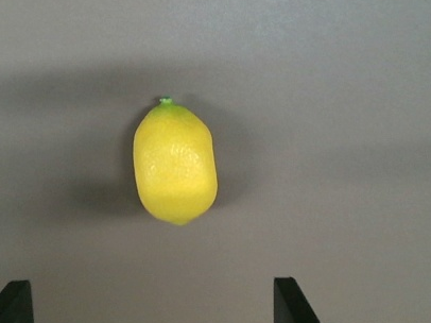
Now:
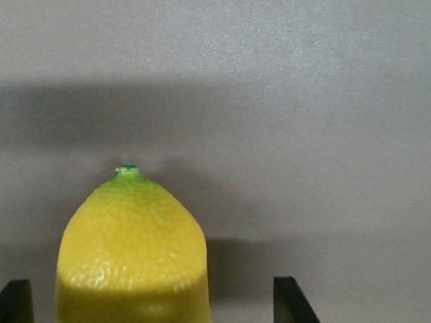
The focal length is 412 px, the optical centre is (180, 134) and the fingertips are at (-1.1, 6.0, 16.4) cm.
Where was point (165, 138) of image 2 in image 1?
[185, 83]
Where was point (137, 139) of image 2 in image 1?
[168, 84]
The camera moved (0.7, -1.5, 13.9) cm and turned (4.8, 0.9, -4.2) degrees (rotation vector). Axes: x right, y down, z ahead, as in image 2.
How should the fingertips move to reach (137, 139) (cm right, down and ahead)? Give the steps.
Same point in image 1: (168, 84)
Lens distortion: small
Corrected for the turn = (168, 84) rotated by (-4.8, -0.9, 4.2) degrees = (164, 118)
Disparity in x = 164 - 137 = 27 px
Pixels from centre = 164 - 180 = -16 px
Depth = (focal length · move right - pixels from centre · move ahead) / disparity = (412 · 0.7 - (-16) · 13.9) / 27 = (288.4 - (-222.4)) / 27 = 510.8 / 27 = 18.9 cm
Right of the camera = (x - centre x) · depth / focal length = (137 - 180) · 18.9 / 412 = -2.0 cm
Down from the camera = (y - centre y) · depth / focal length = (139 - 134) · 18.9 / 412 = 0.2 cm
From the fingertips = (right, down, depth) - fingertips = (-2.0, 0.2, 18.9) - (-1.1, 6.0, 16.4) = (-0.9, -5.8, 2.5) cm
Is that point where the fingertips would close? no
